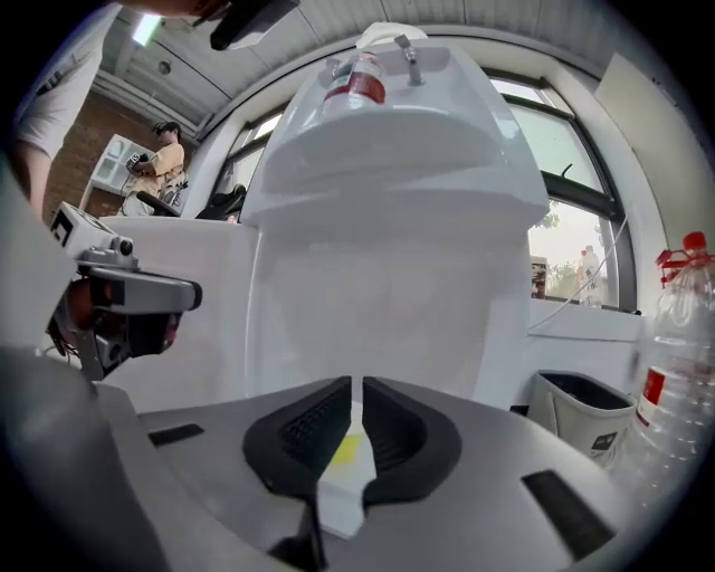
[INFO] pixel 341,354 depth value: 14.8 cm
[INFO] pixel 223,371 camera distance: 17.4 cm
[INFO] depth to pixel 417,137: 8.2 cm
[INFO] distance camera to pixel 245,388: 19.0 cm
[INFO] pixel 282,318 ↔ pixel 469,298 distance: 17.8 cm
